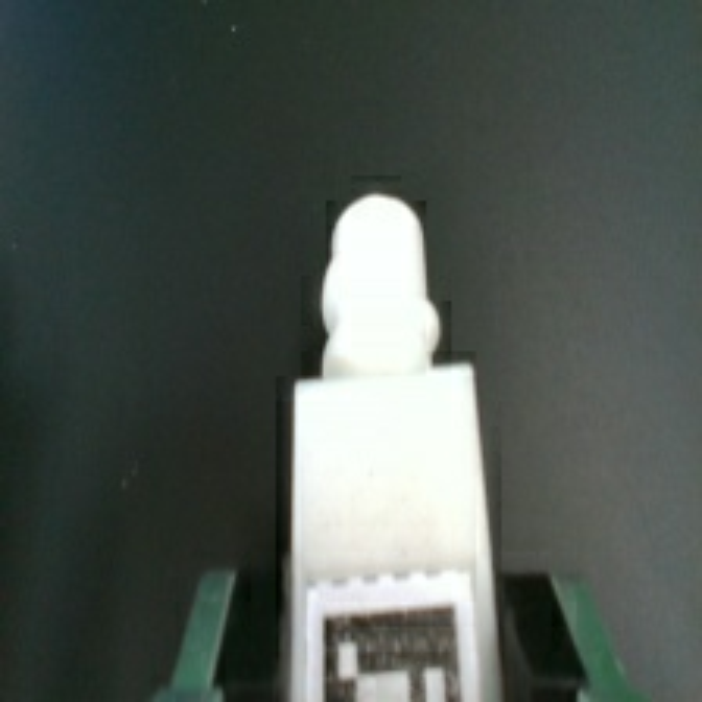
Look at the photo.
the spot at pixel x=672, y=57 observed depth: 5.3 inches
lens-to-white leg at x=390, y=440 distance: 2.9 inches
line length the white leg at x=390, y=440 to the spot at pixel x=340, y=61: 3.4 inches
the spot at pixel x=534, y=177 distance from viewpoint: 5.0 inches
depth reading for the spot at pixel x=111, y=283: 5.0 inches
